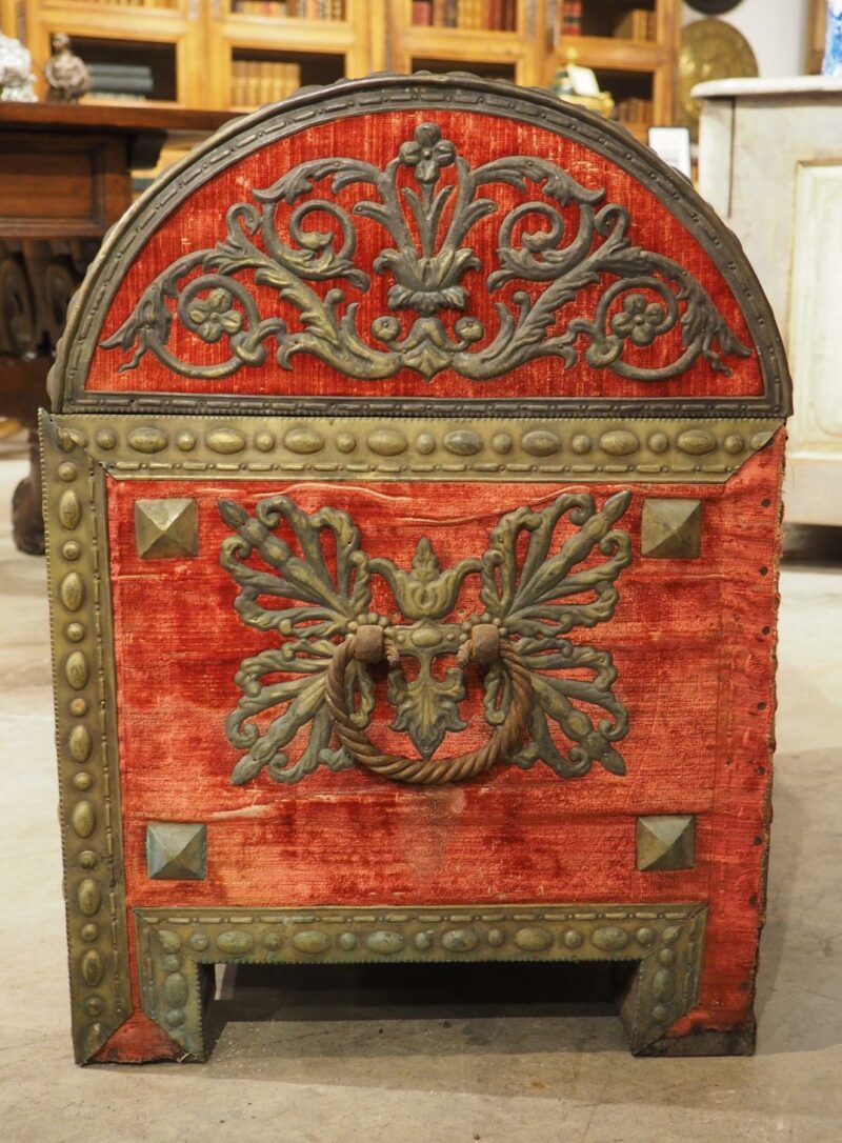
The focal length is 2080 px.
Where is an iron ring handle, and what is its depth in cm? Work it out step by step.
Position in the image: (429, 767)
Edge pixels: (329, 709), (528, 709)
Span in the image = 528 - 329 = 199 px
Real span ≈ 13.7 cm
Distance = focal length · real span / span in the image = 2080 · 13.7 / 199 = 143.2 cm
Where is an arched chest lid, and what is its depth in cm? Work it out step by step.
Position in the image: (423, 268)
Edge pixels: (92, 268), (754, 280)
Span in the image = √((754 - 92)² + (280 - 268)²) = 662 px
Real span ≈ 44.7 cm
Distance = focal length · real span / span in the image = 2080 · 44.7 / 662 = 140.4 cm
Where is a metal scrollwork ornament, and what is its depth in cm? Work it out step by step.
Position in the image: (430, 279)
Edge pixels: (157, 279), (696, 279)
Span in the image = 696 - 157 = 539 px
Real span ≈ 36.4 cm
Distance = focal length · real span / span in the image = 2080 · 36.4 / 539 = 140.5 cm
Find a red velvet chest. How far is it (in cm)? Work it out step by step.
Position in the image: (413, 569)
Edge pixels: (392, 960), (440, 82)
Span in the image = √((440 - 392)² + (960 - 82)²) = 879 px
Real span ≈ 61.0 cm
Distance = focal length · real span / span in the image = 2080 · 61.0 / 879 = 144.3 cm
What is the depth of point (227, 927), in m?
1.485
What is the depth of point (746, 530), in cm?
144.7
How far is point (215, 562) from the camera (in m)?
1.438
